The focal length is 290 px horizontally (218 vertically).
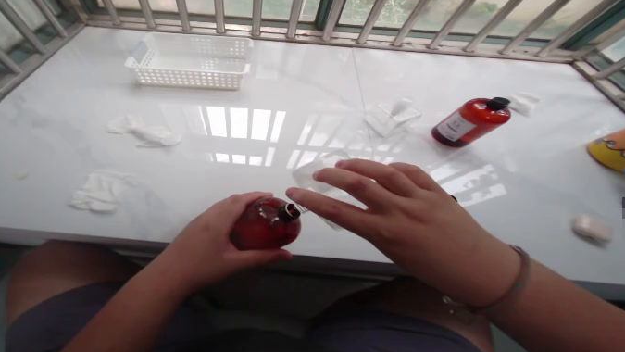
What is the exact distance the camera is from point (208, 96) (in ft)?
2.044

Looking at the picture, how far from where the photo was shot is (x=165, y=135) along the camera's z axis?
48.9 centimetres

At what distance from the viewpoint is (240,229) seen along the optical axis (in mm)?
365

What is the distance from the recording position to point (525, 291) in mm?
270

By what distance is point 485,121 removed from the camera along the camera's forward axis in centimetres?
53.4

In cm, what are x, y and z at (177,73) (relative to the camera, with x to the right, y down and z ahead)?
(-28.6, -27.9, 52.6)

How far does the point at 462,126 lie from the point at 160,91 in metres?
0.628

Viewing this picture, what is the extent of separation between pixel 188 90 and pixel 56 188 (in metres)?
0.347

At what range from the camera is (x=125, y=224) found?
43.6 centimetres

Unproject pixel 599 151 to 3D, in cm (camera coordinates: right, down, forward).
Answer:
(55.5, -7.9, 67.3)

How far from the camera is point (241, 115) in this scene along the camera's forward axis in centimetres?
115.9

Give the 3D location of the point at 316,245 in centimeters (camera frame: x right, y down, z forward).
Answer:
(0.2, 14.0, 53.1)

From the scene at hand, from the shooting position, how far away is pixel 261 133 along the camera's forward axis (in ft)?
4.349

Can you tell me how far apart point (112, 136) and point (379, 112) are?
55.6cm

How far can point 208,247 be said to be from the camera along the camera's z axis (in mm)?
342
